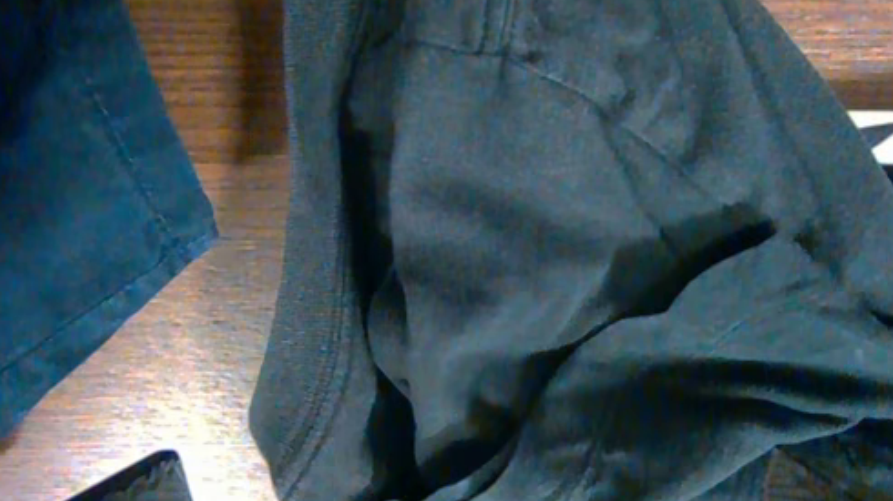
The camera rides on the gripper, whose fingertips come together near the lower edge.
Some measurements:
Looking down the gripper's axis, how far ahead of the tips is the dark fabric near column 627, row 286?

About 8.0 cm

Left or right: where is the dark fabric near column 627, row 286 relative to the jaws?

Right

